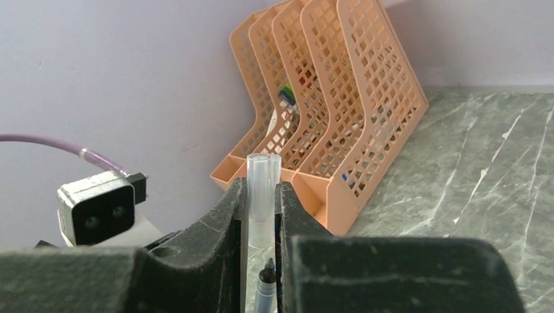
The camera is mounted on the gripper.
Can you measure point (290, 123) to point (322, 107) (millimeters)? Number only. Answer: 87
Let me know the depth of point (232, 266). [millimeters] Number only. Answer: 91
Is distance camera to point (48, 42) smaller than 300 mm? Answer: nope
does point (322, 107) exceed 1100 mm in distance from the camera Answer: nope
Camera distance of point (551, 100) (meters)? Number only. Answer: 0.494
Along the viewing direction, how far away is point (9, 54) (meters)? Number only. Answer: 0.585
